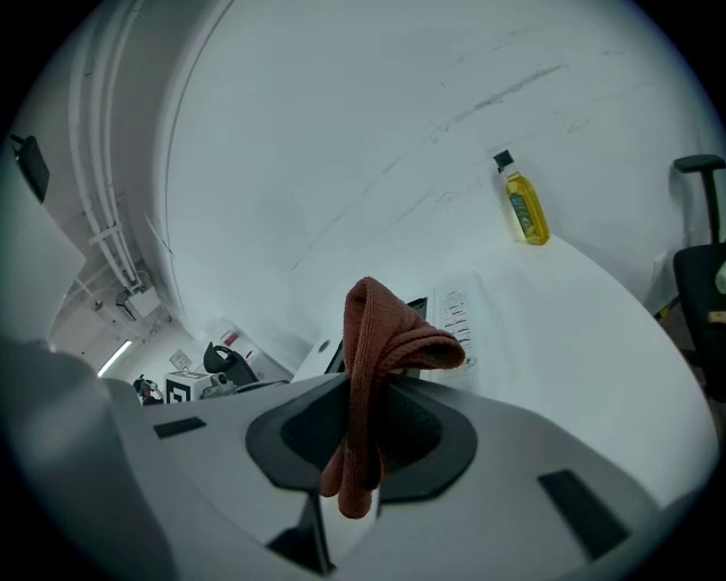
The distance between the lens and the stove at (453, 313) is 214 millimetres.
The 3D distance between the cloth at (380, 342) and the stove at (453, 313) comes to 161 millimetres.
The camera's distance to the spot at pixel (352, 251) is greater than its distance to the spot at pixel (381, 157) by 171 millimetres.
The spot at pixel (376, 180) and the spot at pixel (462, 266) are 316 millimetres apart.
The camera's distance to the cloth at (380, 342) comes out to 97 millimetres.
When the spot at pixel (422, 276) and the spot at pixel (376, 180) are compared by camera distance, the farther is the spot at pixel (422, 276).
